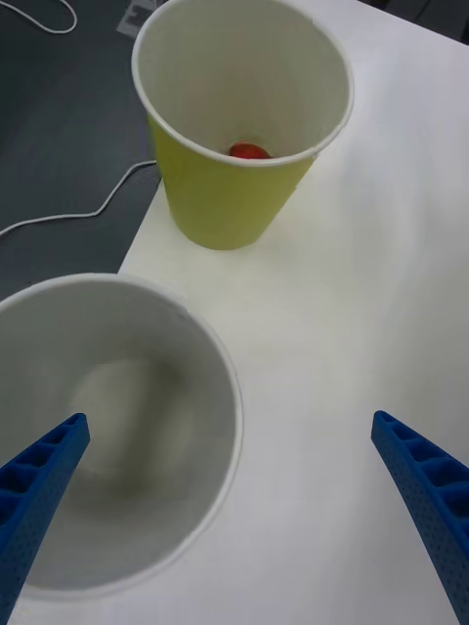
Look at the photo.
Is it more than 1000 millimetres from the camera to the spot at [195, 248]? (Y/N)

N

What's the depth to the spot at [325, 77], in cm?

39.0 centimetres from the camera.

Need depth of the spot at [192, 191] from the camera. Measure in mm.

Estimated at 396 millimetres.

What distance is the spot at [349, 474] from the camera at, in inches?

Maybe 19.5 inches.

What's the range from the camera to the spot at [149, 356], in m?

About 0.461 metres.

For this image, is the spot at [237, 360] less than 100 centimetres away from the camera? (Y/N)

Y

